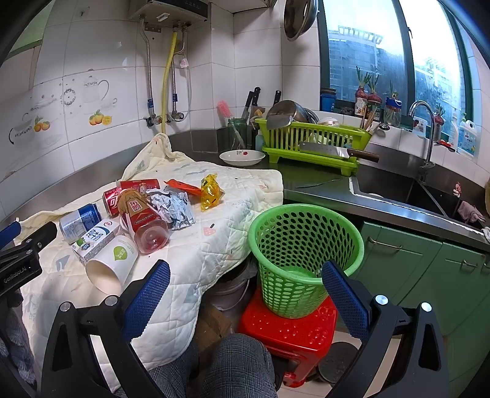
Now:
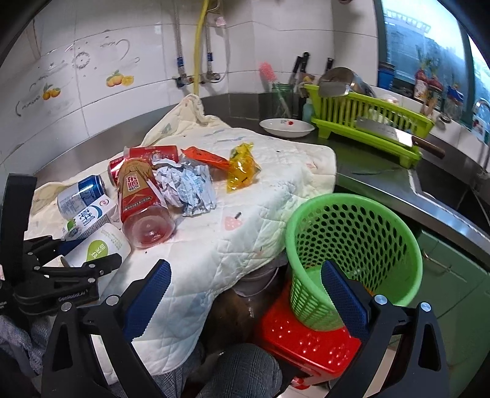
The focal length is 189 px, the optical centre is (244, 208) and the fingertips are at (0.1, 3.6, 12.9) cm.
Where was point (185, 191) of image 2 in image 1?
[174, 210]
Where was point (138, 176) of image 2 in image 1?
[138, 201]
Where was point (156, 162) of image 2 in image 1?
[149, 191]
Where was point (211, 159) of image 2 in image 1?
[188, 188]
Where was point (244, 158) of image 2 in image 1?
[211, 185]
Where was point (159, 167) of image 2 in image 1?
[152, 195]
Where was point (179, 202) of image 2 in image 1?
[170, 219]
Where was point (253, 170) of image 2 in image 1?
[219, 194]
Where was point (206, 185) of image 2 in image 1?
[187, 206]
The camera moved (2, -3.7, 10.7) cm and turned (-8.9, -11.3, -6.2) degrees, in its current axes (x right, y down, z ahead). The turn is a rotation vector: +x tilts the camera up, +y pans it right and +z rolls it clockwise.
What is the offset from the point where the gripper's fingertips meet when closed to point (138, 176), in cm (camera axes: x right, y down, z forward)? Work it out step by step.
Match in image 1: (138, 201)
Lens distortion: large, but it has little effect on this depth
Without the rotation = (138, 201) rotated by (8.9, 11.3, 6.2) degrees = (184, 164)
Parallax in x = 184 − 138 = 46 px
Pixels from centre = 184 − 244 = -60 px
Depth = (focal length × move right − pixels from centre × move ahead) ÷ parallax = (189 × 2 − (-60) × 10.7) ÷ 46 = (378 − (-642)) ÷ 46 = 1020 ÷ 46 = 22.2 cm
Right of the camera ≈ -14.1 cm
Down from the camera ≈ -4.2 cm
Offset = (right, down, depth) − fingertips = (-14.1, -4.2, 22.2) − (0.1, 3.6, 12.9) = (-14.2, -7.8, 9.3) cm
Would the fingertips close on that exact spot? no
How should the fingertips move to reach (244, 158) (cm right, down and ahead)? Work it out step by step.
Match in image 1: (211, 185)
Lens distortion: small
Without the rotation = (211, 185) rotated by (8.9, 11.3, 6.2) degrees = (252, 153)
Parallax in x = 252 − 244 = 8 px, too small to triangulate
Depth ≈ 31.0 cm
Right of the camera ≈ 0.0 cm
Down from the camera ≈ -8.4 cm
Offset = (right, down, depth) − fingertips = (0.0, -8.4, 31.0) − (0.1, 3.6, 12.9) = (-0.1, -12.0, 18.1) cm
Would the fingertips close on that exact spot? no
